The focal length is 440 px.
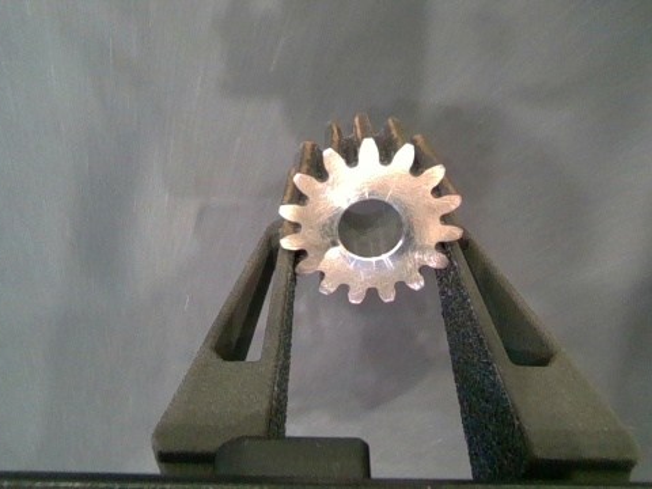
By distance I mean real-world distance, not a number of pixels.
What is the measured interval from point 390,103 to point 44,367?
0.559 ft

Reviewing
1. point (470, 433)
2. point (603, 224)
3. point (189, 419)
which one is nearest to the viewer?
point (189, 419)

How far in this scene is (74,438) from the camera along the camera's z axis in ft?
0.643

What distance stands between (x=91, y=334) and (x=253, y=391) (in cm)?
13.1

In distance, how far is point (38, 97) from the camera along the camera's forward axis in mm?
135

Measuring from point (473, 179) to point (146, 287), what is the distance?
4.88 inches

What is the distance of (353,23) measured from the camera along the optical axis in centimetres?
12.8

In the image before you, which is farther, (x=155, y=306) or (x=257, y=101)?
(x=155, y=306)

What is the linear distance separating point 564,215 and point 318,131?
9.2cm

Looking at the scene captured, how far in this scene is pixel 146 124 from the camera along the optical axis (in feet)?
0.457

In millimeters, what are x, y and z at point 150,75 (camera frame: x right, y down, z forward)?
(-53, -51, 133)

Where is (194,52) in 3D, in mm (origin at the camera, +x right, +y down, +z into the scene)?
(-39, -57, 131)

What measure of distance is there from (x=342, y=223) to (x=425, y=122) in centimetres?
5.3

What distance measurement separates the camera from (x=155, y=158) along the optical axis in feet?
0.472

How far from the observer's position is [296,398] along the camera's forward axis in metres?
0.189

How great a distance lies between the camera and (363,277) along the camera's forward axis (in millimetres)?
108

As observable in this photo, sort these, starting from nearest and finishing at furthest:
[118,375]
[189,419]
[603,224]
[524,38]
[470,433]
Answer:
[189,419], [470,433], [524,38], [603,224], [118,375]

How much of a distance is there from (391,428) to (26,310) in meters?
0.158

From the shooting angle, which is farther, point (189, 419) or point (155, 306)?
point (155, 306)

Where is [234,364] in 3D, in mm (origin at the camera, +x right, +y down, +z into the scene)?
(-15, 20, 74)

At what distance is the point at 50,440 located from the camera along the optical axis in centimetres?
19.7

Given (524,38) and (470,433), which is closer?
(470,433)

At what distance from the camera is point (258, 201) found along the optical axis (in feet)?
0.495
